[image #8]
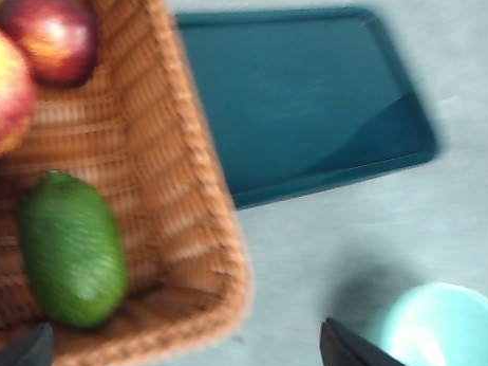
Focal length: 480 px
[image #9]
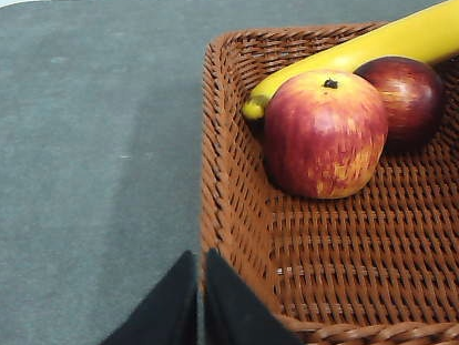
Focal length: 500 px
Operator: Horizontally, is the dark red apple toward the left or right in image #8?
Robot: left
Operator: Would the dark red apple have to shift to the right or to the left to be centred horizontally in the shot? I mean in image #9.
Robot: left
